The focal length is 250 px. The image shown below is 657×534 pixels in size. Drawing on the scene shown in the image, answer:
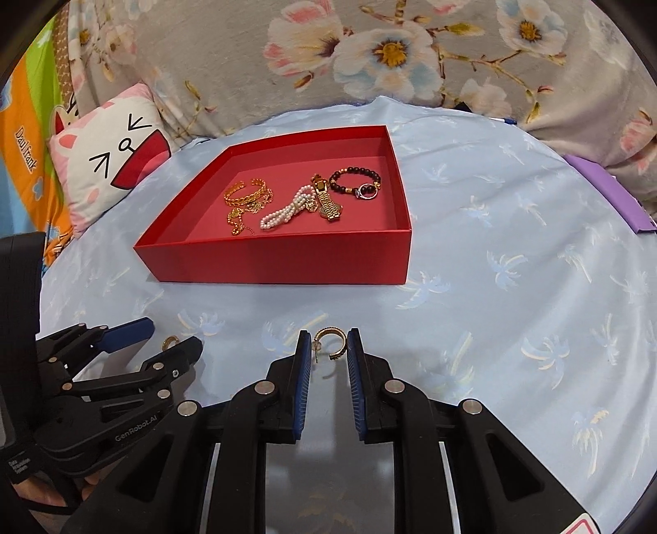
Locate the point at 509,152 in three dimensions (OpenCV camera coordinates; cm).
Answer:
(29.8, -20.6, 30.8)

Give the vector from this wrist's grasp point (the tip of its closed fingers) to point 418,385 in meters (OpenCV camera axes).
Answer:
(0.049, 0.026, 0.001)

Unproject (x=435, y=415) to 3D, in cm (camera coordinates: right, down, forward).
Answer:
(3.4, 4.5, 6.9)

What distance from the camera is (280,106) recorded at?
49.8 centimetres

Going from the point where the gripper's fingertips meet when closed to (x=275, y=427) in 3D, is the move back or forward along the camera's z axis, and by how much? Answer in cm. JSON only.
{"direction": "back", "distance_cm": 6.5}

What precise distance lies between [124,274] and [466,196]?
1.390 ft

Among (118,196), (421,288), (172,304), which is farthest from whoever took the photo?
(118,196)

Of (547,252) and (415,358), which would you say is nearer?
(415,358)

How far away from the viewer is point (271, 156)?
350 mm

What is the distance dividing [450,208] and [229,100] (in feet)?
1.878

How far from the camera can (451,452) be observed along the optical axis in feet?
0.201

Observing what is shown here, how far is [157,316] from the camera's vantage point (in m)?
0.191

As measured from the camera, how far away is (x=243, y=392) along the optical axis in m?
0.073

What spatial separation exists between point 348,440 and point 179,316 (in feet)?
0.544

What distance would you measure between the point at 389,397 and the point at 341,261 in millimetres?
109

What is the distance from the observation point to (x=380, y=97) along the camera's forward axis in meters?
0.427

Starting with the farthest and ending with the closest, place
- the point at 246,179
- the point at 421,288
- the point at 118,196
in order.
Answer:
1. the point at 118,196
2. the point at 246,179
3. the point at 421,288

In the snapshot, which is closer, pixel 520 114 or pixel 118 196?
pixel 520 114

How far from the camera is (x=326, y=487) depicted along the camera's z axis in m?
0.098

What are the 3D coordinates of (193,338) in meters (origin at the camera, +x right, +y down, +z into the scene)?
(-0.096, 0.043, 0.156)

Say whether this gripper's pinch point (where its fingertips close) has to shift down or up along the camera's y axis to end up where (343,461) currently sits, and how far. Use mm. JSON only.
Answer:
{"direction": "down", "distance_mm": 60}

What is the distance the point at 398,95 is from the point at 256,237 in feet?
1.609

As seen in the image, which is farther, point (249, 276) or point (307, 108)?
point (307, 108)

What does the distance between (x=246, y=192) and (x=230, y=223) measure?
72 millimetres

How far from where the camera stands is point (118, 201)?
1.475 feet

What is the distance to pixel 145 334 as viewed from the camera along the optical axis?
0.170m

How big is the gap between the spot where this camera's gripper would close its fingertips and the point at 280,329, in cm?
5.4
